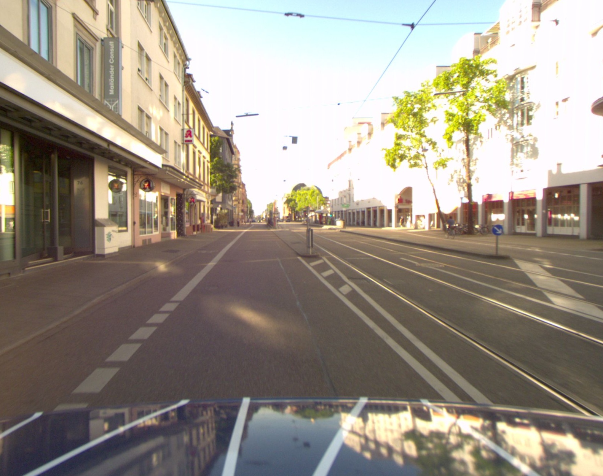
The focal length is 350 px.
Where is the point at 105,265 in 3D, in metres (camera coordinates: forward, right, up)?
(10.08, -6.21, -0.88)

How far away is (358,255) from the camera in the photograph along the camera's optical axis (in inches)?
621

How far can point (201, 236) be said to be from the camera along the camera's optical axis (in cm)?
2612

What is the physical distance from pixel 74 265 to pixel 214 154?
35.2m

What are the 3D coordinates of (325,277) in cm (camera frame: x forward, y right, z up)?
(1002, 56, -109)

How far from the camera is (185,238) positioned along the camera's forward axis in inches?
923

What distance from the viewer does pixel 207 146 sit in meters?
35.9

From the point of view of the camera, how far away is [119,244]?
12943mm

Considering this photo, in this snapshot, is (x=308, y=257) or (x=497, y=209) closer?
(x=308, y=257)

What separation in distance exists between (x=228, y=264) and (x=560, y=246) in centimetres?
1916

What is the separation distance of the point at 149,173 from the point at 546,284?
14.9 metres

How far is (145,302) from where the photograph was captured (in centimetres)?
679

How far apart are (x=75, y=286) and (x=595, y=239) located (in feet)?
93.9

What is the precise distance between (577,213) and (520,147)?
6230mm

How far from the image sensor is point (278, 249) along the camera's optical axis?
1749cm

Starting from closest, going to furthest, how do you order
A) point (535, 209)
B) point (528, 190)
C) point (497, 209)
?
1. point (528, 190)
2. point (535, 209)
3. point (497, 209)

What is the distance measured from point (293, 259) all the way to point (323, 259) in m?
1.13

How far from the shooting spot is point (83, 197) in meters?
10.4

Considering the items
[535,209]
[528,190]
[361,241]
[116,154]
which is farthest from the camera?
[535,209]

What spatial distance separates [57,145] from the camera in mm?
8454

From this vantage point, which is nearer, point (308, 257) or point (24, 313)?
point (24, 313)

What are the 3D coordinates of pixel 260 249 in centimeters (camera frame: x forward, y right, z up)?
(1702, -219, -55)

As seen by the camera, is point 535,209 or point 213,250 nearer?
point 213,250
